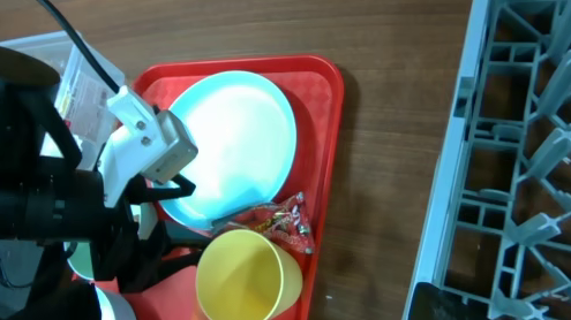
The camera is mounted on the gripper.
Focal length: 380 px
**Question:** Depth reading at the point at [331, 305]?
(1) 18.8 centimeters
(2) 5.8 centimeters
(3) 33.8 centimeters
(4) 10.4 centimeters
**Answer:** (3)

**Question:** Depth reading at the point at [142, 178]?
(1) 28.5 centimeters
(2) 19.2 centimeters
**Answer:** (1)

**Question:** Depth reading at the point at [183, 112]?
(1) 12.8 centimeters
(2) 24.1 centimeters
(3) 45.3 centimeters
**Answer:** (3)

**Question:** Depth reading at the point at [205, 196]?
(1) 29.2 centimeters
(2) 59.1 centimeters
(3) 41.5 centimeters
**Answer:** (3)

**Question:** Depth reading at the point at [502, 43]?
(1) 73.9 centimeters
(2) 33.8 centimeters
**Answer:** (2)

